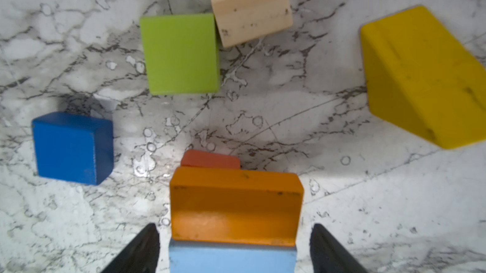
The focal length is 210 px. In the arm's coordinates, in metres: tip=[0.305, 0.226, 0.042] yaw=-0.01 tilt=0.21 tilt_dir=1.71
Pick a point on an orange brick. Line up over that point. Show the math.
Orange brick: pixel (236, 206)
Going straight down, the gripper lands at: (233, 234)
Offset right in the picture ≈ 0.002 m
Offset up in the picture ≈ 0.014 m
Picture right, in the arm's axes = (cos(yaw), sin(yaw)) = (cos(-0.01), sin(-0.01)) = (1.000, -0.010)
Picture up, in the arm's axes = (-sin(yaw), cos(yaw)) = (0.010, 1.000)
Move = offset right * picture right + offset up * picture up = 0.002 * (1.000, -0.010) + 0.014 * (0.010, 1.000) = (0.002, 0.014) m
Goal = tip + move = (0.305, 0.226) + (0.002, 0.014) = (0.307, 0.240) m
Distance to move = sqrt(0.002^2 + 0.014^2) = 0.014 m
Lined up before moving (within 0.02 m)? 0.014 < 0.02, so yes
